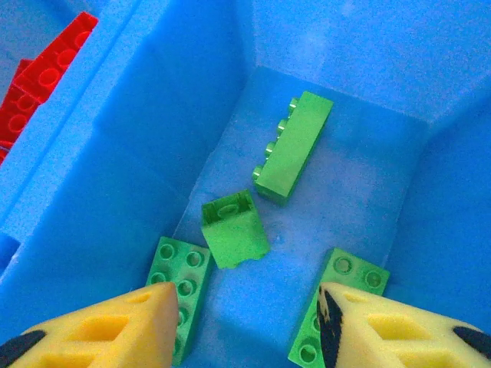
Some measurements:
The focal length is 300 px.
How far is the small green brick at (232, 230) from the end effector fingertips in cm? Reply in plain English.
Something like 7.3 cm.
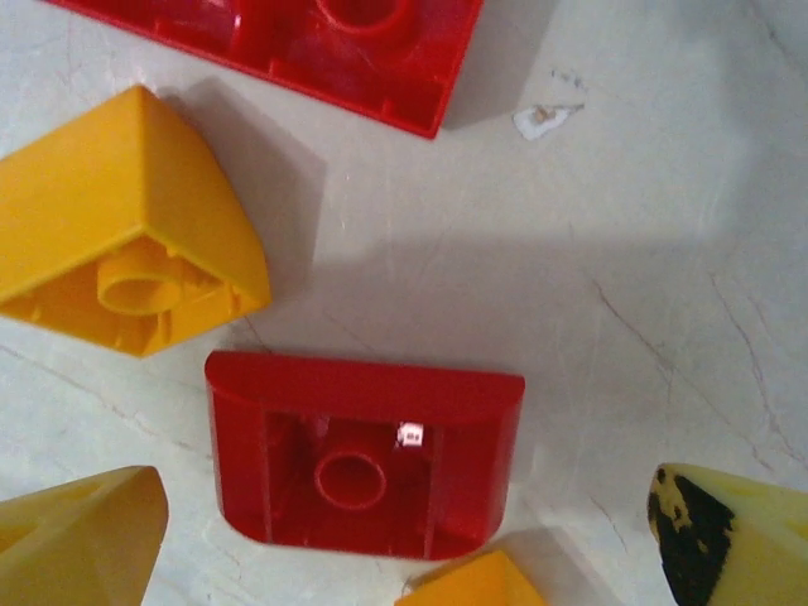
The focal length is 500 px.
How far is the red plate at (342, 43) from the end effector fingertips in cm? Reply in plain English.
Something like 7.7 cm.
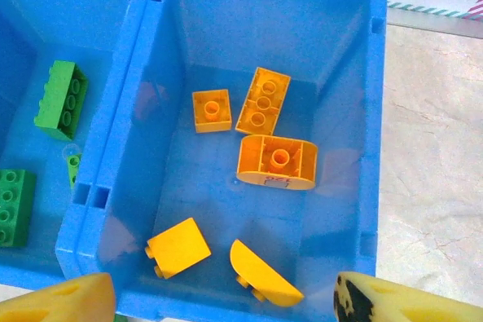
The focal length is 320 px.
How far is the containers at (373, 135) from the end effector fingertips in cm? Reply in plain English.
Something like 13.4 cm.
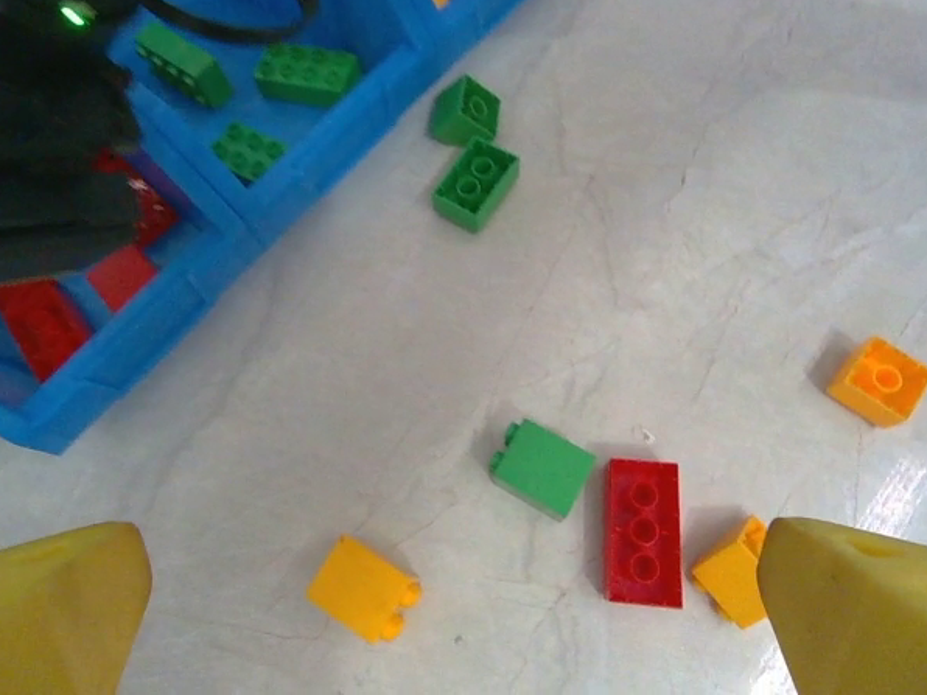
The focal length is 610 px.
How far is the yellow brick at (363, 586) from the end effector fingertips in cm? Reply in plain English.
Something like 19.9 cm.
